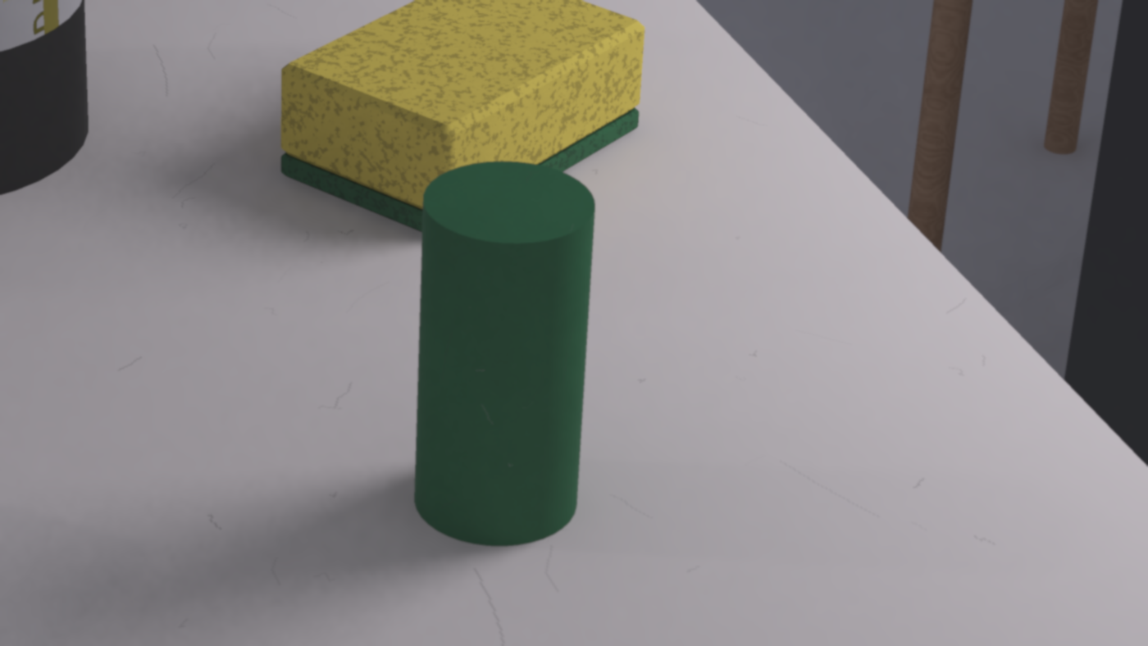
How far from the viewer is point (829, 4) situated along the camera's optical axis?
2.902m

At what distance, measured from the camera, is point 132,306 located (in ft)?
2.447

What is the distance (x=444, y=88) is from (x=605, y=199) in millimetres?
53

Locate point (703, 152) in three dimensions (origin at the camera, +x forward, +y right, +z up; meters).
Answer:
(0.830, 0.035, 0.045)

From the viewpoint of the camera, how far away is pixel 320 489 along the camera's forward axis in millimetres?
682

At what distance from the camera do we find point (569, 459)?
66.6 cm

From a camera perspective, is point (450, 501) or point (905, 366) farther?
point (905, 366)

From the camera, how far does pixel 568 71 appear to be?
31.48 inches

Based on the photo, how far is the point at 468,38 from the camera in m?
0.809

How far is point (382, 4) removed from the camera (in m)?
0.900

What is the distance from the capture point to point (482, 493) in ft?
2.166

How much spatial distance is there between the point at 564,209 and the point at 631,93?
19.2 cm

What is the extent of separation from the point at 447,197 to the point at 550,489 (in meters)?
0.068

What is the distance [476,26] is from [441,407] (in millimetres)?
187

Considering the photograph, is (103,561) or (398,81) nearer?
(103,561)

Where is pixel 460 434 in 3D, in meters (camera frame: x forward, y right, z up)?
(0.655, -0.024, -0.023)

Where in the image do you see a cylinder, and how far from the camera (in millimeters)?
[502, 351], 642 millimeters

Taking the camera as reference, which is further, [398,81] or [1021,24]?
[1021,24]
